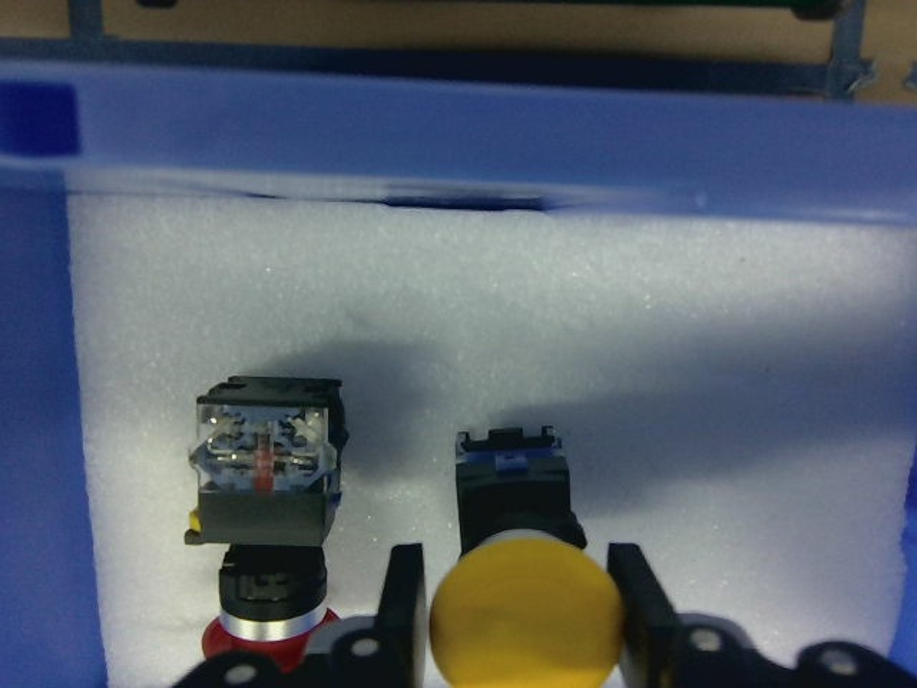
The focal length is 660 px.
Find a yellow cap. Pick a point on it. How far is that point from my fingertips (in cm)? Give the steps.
Where the fingertips would meet: at (513, 584), depth ≈ 16.0 cm
Yellow cap: at (526, 612), depth ≈ 12.9 cm
Forward = object depth - fingertip depth = 12.9 - 16.0 = -3.1 cm
Right of the fingertips ≈ 0.0 cm
Down from the fingertips ≈ -0.6 cm
Straight-line distance = √(forward² + right² + down²) = √((-3.1)² + 0.0² + (-0.6)²) = 3.2 cm
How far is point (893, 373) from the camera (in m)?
0.20
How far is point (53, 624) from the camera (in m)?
0.19
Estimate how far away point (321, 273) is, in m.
0.19
